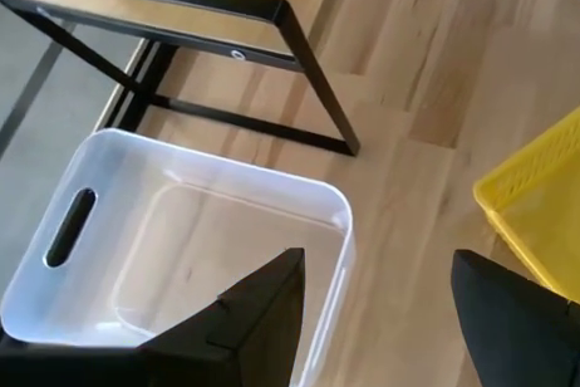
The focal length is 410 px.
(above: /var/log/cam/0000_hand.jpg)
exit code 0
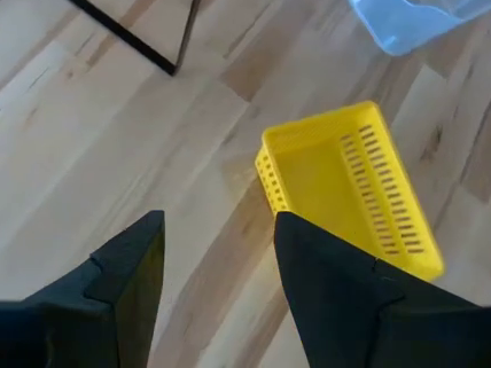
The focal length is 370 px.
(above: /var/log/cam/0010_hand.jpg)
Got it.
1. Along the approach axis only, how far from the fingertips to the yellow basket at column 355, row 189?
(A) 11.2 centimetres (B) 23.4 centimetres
(B) 23.4 centimetres
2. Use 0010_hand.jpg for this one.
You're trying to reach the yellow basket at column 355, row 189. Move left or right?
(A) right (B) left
(A) right
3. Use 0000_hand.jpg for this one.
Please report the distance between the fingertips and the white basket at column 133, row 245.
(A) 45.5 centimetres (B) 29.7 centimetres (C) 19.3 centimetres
(B) 29.7 centimetres
